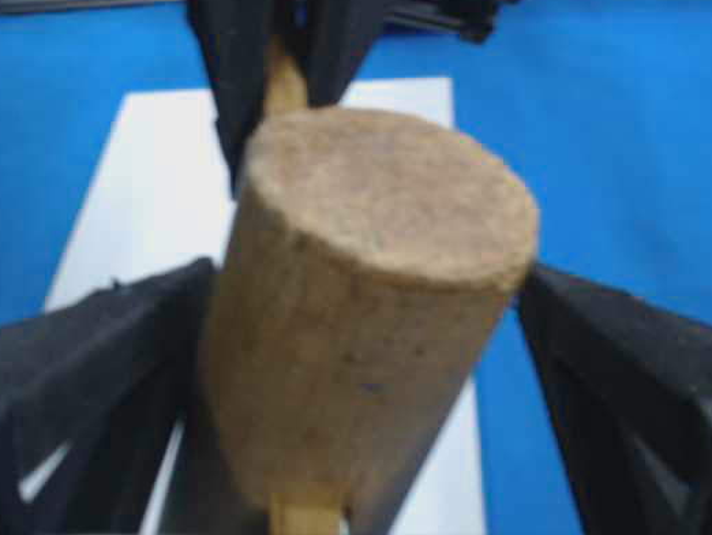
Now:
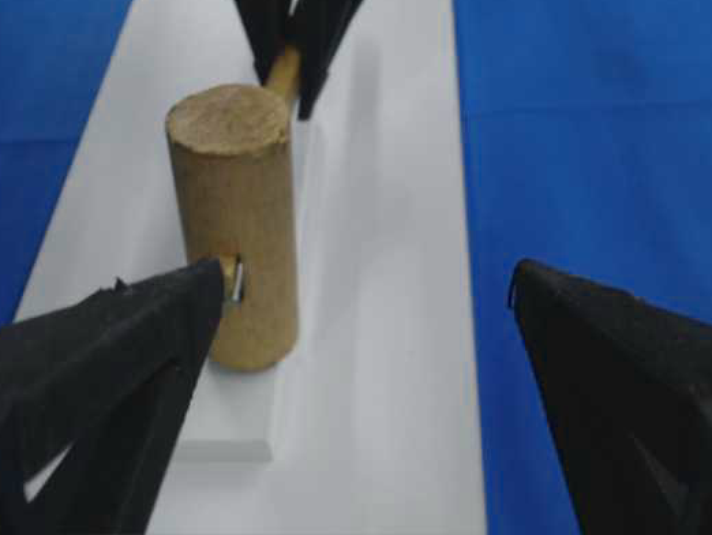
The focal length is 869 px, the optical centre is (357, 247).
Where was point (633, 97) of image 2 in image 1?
[665, 281]
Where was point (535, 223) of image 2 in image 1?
hidden
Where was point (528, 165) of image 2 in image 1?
hidden
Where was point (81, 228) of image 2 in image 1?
hidden
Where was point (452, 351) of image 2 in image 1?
out of view
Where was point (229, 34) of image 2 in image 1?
[210, 195]
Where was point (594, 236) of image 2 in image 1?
hidden
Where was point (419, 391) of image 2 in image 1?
out of view
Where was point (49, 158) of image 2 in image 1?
hidden
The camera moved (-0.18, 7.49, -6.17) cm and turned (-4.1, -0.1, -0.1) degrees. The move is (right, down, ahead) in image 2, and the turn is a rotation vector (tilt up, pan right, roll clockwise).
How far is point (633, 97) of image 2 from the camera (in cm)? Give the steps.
Match in image 1: (665, 281)
Lens distortion: small
Without the rotation = (665, 281) rotated by (4.1, 0.1, 0.1) degrees = (667, 219)
Shift in y = 219 - 97 = 122 px
Pixels from centre = 219 - 247 = -28 px
Depth = (focal length · move down - pixels from centre · move ahead) / shift = (869 · 7.49 - (-28) · (-6.17)) / 122 = (6508.81 - 172.76) / 122 = 6336.05 / 122 = 51.9 cm
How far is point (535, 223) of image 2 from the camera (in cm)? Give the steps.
Match in image 1: hidden, so can't triangulate
Depth ≈ 45.5 cm
